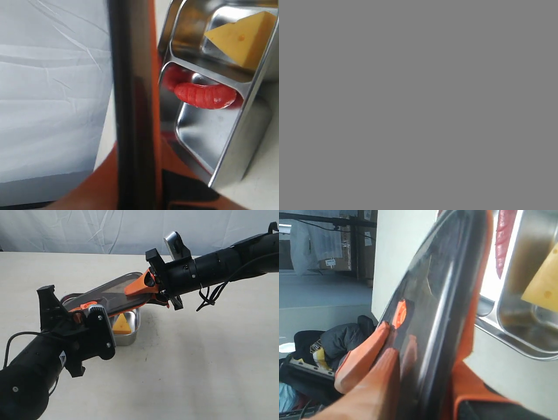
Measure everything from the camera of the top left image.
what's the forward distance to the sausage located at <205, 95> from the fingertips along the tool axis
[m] About 0.132 metres.
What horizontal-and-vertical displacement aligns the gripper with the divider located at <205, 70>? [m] 0.069 metres to the right, 0.016 metres up.
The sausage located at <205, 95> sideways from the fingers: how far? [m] 0.075 metres to the right.
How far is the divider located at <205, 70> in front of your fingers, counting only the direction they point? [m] About 0.124 metres.
